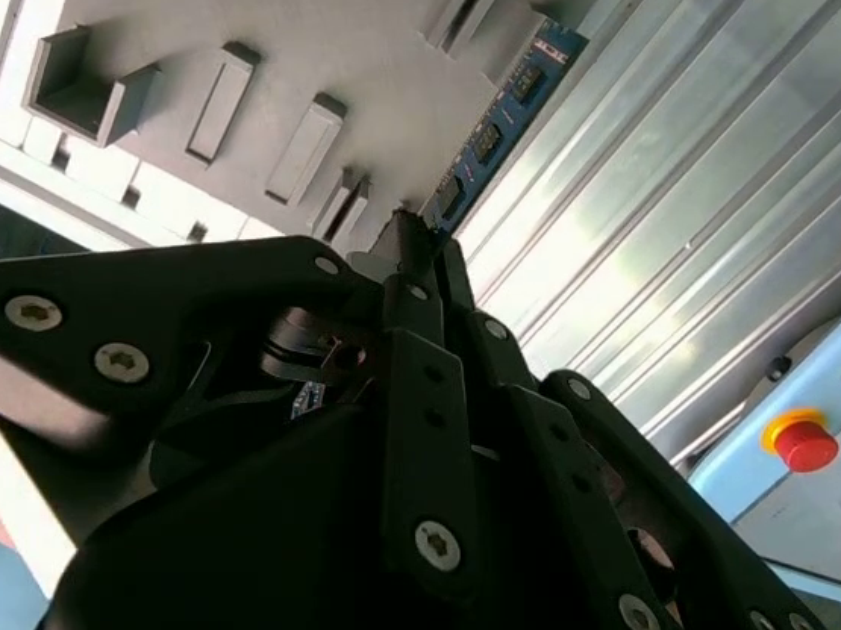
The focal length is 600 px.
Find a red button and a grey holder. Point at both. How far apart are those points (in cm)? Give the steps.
Red button: at (808, 449), depth ≈ 33.2 cm
Grey holder: at (91, 108), depth ≈ 27.7 cm
Difference across the image ≈ 41.2 cm
Depth difference = 33.2 - 27.7 = 5.5 cm
Distance = √(difference across the image² + depth difference²) = √(41.2² + 5.5²) = 41.6 cm
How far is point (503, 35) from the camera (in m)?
0.275
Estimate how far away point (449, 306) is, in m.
0.138
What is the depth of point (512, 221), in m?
0.328
